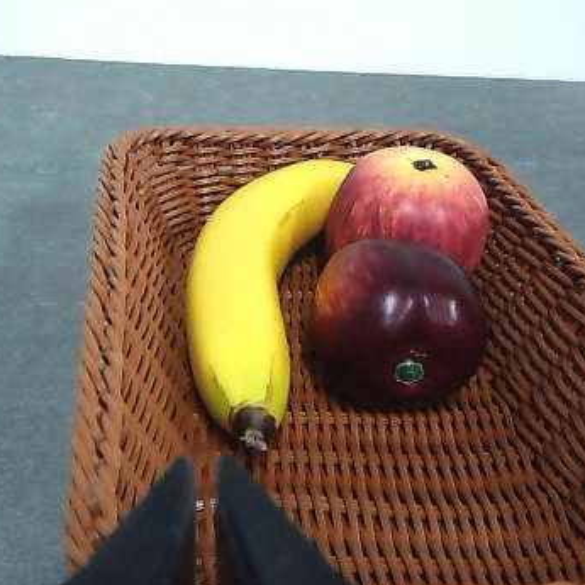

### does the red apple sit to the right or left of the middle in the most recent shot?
right

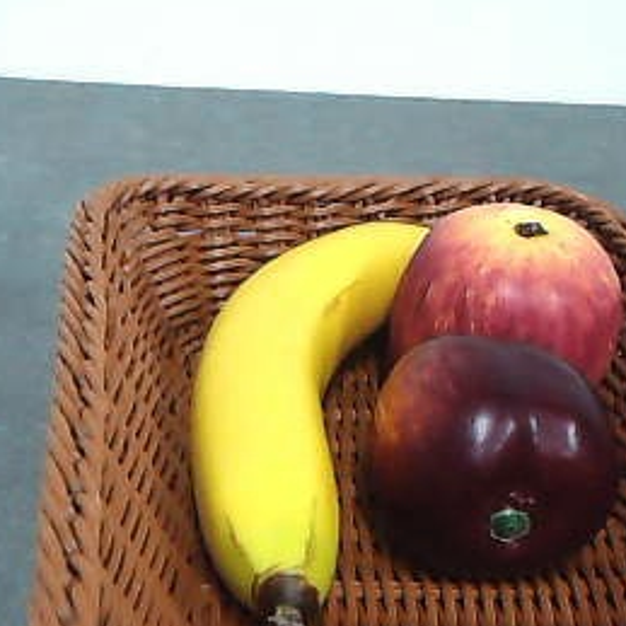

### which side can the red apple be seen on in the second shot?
right

